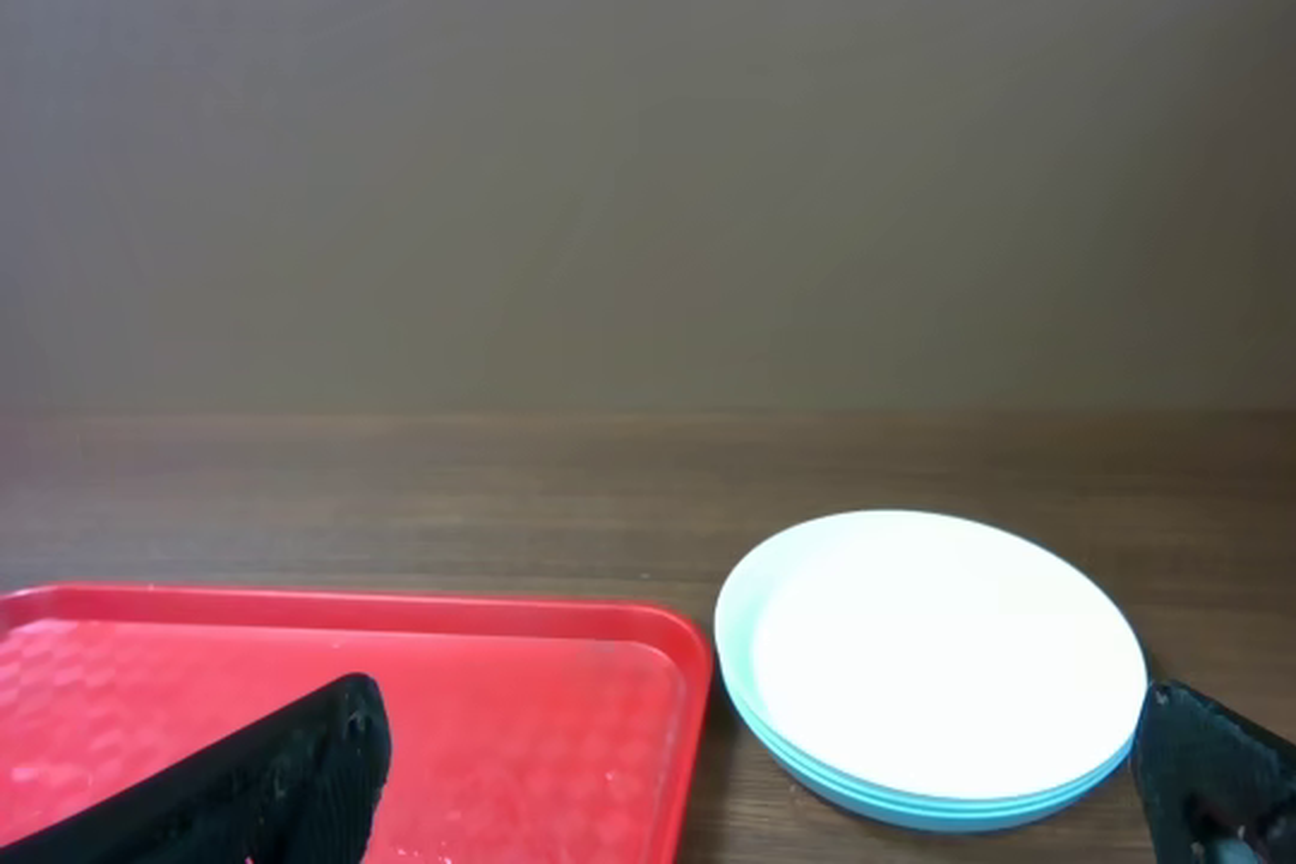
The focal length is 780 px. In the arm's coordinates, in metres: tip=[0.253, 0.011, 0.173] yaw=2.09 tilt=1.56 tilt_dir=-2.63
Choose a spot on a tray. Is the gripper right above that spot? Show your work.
Tray: at (546, 692)
Going straight down, the gripper lands: below the image
Gap right in the image ~ -0.105 m
Gap up in the image ~ 0.197 m
Image right, in the arm's axes = (cos(yaw), sin(yaw)) = (cos(2.09), sin(2.09)) = (-0.496, 0.868)
Image up, in the arm's axes = (-sin(yaw), cos(yaw)) = (-0.868, -0.496)
Move = gap right * image right + gap up * image up = -0.105 * (-0.496, 0.868) + 0.197 * (-0.868, -0.496) = (-0.119, -0.189) m
Goal = tip + move = (0.253, 0.011) + (-0.119, -0.189) = (0.134, -0.178) m
Length of the move = sqrt((-0.119)**2 + (-0.189)**2) = 0.223 m
Lined up (within 0.02 m)? 0.223 >= 0.02, so no
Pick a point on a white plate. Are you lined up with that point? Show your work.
White plate: at (946, 673)
Going straight down, the gripper lands: below the image
Gap right in the image ~ 0.078 m
Gap up in the image ~ 0.201 m
Image right, in the arm's axes = (cos(yaw), sin(yaw)) = (cos(2.09), sin(2.09)) = (-0.496, 0.868)
Image up, in the arm's axes = (-sin(yaw), cos(yaw)) = (-0.868, -0.496)
Move = gap right * image right + gap up * image up = 0.078 * (-0.496, 0.868) + 0.201 * (-0.868, -0.496) = (-0.213, -0.032) m
Goal = tip + move = (0.253, 0.011) + (-0.213, -0.032) = (0.040, -0.021) m
Length of the move = sqrt((-0.213)**2 + (-0.032)**2) = 0.215 m
Lined up (within 0.02 m)? 0.215 >= 0.02, so no
